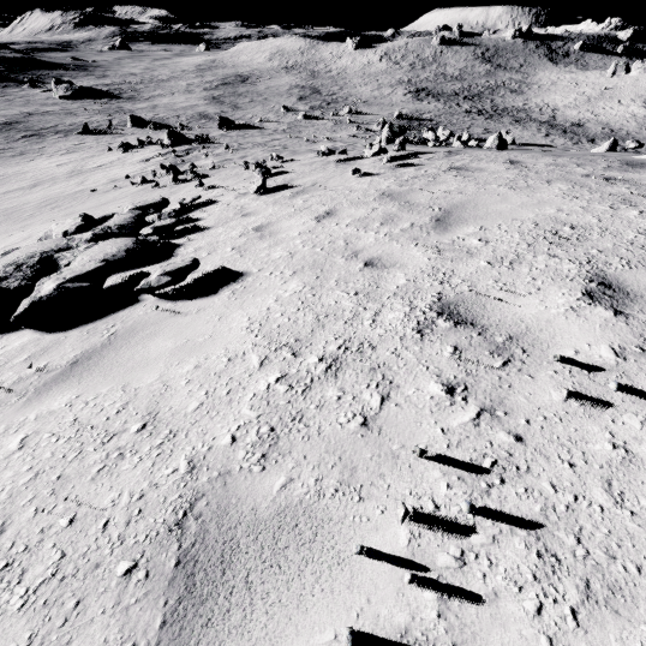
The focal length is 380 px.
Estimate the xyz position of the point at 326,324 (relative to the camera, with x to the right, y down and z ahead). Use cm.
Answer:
(3, 2, 308)

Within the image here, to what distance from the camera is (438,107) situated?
5769cm

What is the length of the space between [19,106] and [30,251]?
71.9 m

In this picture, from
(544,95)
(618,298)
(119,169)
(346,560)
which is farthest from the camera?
(544,95)

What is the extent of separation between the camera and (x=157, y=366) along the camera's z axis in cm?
310

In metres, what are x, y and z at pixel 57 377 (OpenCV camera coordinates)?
(-2.22, 0.47, 3.32)

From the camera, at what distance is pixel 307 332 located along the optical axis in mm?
3046

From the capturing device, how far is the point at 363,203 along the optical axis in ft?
20.3

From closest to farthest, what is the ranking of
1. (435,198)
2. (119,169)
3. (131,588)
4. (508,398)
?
(131,588), (508,398), (435,198), (119,169)

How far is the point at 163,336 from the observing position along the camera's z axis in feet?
11.7

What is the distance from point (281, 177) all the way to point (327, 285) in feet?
25.4

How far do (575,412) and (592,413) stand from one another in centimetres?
7

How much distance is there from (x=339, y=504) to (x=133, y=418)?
5.28ft

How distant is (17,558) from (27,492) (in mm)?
465

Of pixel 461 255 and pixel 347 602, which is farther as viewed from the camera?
pixel 461 255

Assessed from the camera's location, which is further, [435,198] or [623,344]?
[435,198]

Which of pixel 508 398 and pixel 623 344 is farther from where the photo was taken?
pixel 623 344

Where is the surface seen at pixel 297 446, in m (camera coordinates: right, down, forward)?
(-0.13, 0.65, 2.00)

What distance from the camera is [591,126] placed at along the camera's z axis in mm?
45646

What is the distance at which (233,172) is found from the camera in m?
14.2

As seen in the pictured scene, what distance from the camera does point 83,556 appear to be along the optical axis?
172 centimetres

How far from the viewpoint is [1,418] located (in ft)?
9.68

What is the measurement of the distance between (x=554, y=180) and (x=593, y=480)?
18.0ft
